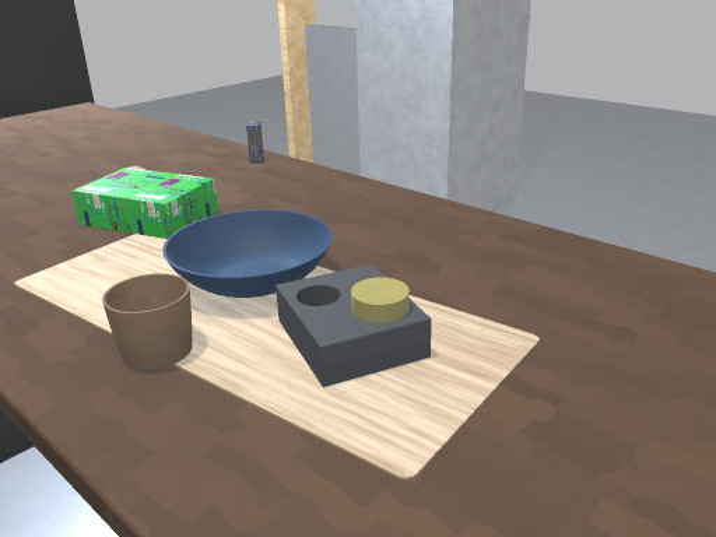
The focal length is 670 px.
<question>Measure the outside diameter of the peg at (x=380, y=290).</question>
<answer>~48 mm.</answer>
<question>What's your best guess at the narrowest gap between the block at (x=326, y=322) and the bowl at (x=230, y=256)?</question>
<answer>~11 mm.</answer>
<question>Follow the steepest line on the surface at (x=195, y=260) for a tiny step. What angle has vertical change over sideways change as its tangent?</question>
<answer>~43°.</answer>
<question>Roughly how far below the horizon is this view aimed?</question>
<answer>~26°.</answer>
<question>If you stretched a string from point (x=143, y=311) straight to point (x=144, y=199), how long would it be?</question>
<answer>~301 mm.</answer>
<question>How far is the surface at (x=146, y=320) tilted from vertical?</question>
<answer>~3°.</answer>
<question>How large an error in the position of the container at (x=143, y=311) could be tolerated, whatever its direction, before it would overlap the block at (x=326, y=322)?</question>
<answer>~76 mm.</answer>
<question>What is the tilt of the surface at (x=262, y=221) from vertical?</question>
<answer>~30°.</answer>
